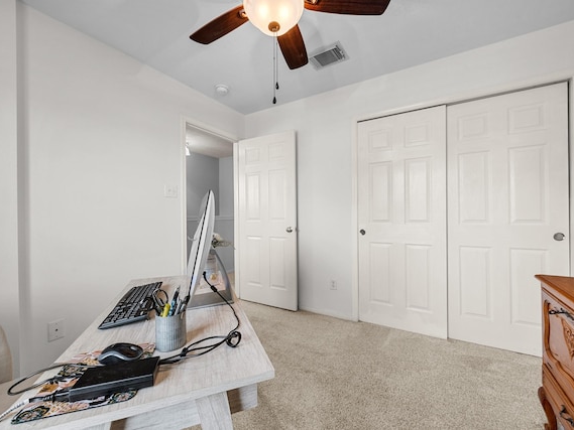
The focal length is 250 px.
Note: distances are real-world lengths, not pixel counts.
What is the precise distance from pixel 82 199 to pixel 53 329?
89cm

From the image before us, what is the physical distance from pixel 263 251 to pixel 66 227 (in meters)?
1.91

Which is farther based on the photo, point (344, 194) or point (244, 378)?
point (344, 194)

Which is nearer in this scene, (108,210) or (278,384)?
(278,384)

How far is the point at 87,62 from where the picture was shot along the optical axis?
1.86 metres

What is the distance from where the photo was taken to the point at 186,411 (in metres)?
0.61

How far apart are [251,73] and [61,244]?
2065 mm

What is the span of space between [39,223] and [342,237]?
245cm

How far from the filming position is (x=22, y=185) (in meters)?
1.56

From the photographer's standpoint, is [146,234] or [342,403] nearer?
[342,403]

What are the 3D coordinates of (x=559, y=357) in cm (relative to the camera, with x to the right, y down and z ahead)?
(114, 60, 108)

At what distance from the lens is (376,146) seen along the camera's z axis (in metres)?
2.52

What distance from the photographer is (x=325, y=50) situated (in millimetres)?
2070

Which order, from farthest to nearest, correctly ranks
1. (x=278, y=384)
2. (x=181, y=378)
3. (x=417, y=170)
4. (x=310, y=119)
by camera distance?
(x=310, y=119) > (x=417, y=170) > (x=278, y=384) > (x=181, y=378)

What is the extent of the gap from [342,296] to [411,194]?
49.1 inches

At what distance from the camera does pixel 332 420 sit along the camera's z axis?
1374 mm

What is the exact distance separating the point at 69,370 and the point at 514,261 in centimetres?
272

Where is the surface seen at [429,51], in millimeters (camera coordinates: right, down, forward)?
(1177, -1353, 2115)

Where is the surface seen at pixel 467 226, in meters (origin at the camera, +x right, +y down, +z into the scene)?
(1.54, 0.09, 2.18)

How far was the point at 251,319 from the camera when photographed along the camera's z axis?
8.89 ft

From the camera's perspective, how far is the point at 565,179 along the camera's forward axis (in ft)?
6.09

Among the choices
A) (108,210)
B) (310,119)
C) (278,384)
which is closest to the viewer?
(278,384)

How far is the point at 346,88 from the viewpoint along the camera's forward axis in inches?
105
